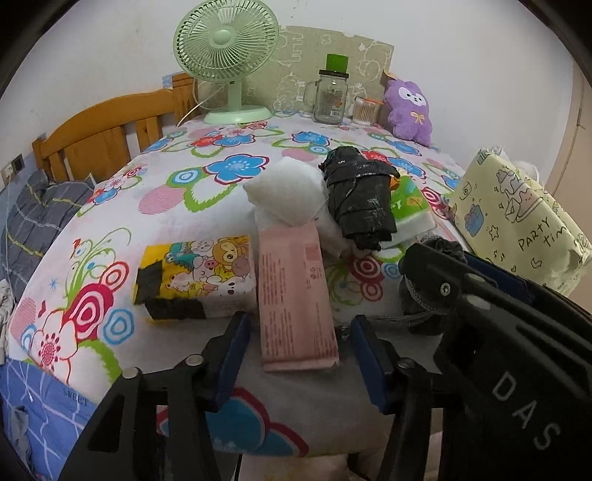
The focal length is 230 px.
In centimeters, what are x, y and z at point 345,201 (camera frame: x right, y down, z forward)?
(3.3, -3.9, 15.3)

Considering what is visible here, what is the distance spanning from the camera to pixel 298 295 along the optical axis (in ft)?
0.406

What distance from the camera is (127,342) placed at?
10.5cm

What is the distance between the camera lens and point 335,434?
0.286 ft

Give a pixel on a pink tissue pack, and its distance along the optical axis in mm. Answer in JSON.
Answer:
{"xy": [294, 296], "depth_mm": 124}

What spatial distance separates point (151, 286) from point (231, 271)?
48mm

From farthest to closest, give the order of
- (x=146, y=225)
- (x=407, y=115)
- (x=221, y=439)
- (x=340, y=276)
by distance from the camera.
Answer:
(x=407, y=115)
(x=146, y=225)
(x=340, y=276)
(x=221, y=439)

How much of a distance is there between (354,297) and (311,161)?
218 mm

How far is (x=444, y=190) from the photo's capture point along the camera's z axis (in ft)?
0.963

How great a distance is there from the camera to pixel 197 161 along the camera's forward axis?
279mm

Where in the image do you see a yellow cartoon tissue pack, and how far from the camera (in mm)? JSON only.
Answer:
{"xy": [200, 276], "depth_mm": 117}

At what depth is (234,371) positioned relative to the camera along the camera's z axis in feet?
0.280

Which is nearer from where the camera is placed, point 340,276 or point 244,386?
point 244,386

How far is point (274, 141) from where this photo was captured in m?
0.348

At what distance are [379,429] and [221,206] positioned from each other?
0.708 ft

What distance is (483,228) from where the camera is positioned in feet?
0.561

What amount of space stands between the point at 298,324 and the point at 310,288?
0.071 ft

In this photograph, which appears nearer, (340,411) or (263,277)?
(340,411)

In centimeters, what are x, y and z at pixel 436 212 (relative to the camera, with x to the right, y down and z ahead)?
(17.1, -5.8, 24.2)
